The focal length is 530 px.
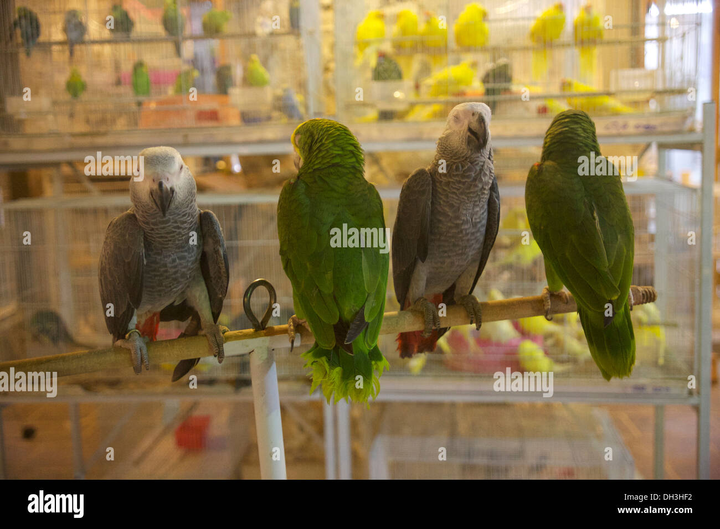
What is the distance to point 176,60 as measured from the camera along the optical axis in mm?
1772

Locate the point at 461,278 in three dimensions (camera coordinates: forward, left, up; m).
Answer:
(0.97, -0.18, -0.02)

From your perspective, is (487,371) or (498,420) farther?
(498,420)

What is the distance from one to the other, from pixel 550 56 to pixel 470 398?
115 cm

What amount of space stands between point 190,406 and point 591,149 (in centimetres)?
177

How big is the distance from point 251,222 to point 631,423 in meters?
1.93

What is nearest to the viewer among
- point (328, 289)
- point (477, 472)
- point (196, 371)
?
point (328, 289)

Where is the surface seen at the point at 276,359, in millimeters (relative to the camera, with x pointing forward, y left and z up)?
(1761, 276, -315)

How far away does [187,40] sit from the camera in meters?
1.66

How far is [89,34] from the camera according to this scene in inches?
67.2

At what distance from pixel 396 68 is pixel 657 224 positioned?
40.9 inches

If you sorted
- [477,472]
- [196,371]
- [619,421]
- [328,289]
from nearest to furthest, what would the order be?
[328,289] → [196,371] → [477,472] → [619,421]

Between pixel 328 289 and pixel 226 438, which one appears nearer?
pixel 328 289

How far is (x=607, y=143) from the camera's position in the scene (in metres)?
1.59

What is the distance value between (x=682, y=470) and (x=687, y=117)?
4.14 feet

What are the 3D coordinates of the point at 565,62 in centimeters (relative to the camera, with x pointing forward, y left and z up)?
(175, -68, 67)

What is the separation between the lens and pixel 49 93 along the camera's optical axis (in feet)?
5.70

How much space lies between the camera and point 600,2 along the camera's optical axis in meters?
1.70

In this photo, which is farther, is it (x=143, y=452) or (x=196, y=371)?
(x=143, y=452)

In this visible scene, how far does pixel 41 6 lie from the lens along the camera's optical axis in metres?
1.67

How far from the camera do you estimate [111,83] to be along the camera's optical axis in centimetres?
172

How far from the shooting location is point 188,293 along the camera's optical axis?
2.95 feet

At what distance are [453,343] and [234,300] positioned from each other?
2.46ft
